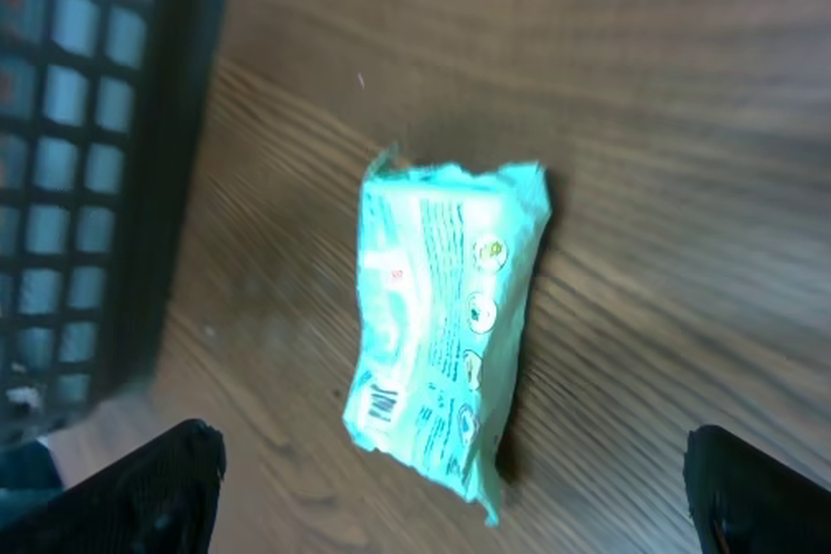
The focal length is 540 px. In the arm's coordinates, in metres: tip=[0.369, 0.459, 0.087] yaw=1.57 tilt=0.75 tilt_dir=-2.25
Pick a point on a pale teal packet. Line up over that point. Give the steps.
Pale teal packet: pixel (454, 223)
Going straight down, the gripper lands at: (634, 371)
Gap right in the image ≈ -0.047 m
Gap up in the image ≈ 0.046 m
Image right, in the arm's axes = (cos(yaw), sin(yaw)) = (cos(1.57), sin(1.57)) = (0.001, 1.000)
Image up, in the arm's axes = (-sin(yaw), cos(yaw)) = (-1.000, 0.001)
Move = gap right × image right + gap up × image up = -0.047 × (0.001, 1.000) + 0.046 × (-1.000, 0.001) = (-0.046, -0.047) m
Target = tip + move = (0.369, 0.459) + (-0.046, -0.047) = (0.323, 0.412) m
Distance to move = √((-0.046)² + (-0.047)²) = 0.066 m
Lined up already (within 0.02 m)? 0.066 ≥ 0.02, so no
